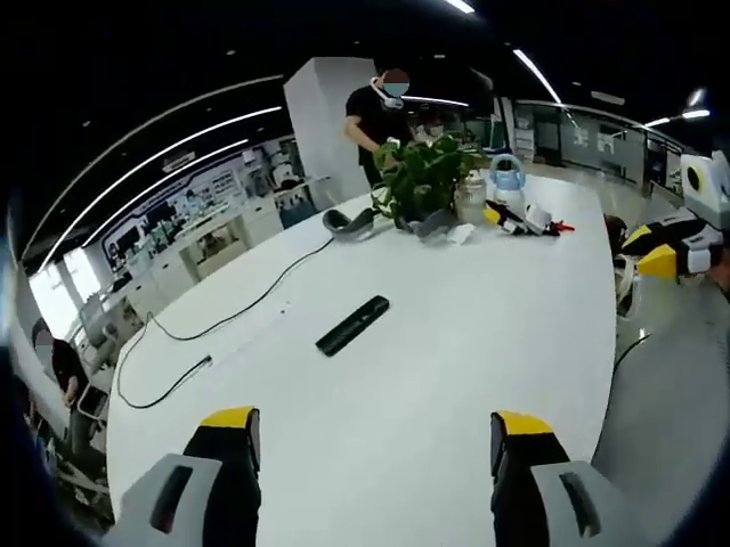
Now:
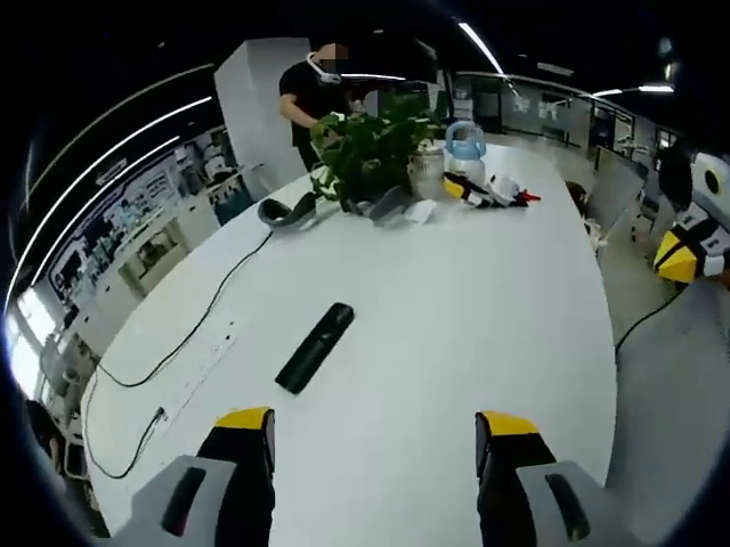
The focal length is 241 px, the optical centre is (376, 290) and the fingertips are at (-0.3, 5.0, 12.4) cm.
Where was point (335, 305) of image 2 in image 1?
[375, 298]
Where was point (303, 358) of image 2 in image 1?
[341, 332]
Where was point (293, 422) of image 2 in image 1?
[322, 377]
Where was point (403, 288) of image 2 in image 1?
[433, 292]
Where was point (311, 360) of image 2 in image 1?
[348, 334]
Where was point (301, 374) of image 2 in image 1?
[337, 342]
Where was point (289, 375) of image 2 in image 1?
[326, 342]
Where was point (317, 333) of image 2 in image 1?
[358, 315]
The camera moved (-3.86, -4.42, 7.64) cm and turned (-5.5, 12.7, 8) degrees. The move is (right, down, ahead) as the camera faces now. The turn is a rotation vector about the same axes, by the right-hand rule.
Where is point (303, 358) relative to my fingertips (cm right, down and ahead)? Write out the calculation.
Match in image 1: (341, 332)
Lens distortion: too large to triangulate
Depth by eye ~ 30.2 cm
Right of the camera ~ -9.6 cm
Down from the camera ~ 9.1 cm
From the fingertips = (right, down, depth) - fingertips = (-9.6, 9.1, 30.2) - (-0.3, 5.0, 12.4) = (-9.3, 4.1, 17.8) cm
If I closed now, would that point be between the fingertips? no
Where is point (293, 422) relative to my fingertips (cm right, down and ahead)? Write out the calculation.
Match in image 1: (322, 377)
Lens distortion: too large to triangulate
Depth by eye ~ 24.6 cm
Right of the camera ~ -9.9 cm
Down from the camera ~ 15.8 cm
From the fingertips = (right, down, depth) - fingertips = (-9.9, 15.8, 24.6) - (-0.3, 5.0, 12.4) = (-9.6, 10.8, 12.2) cm
If I closed now, would that point be between the fingertips? no
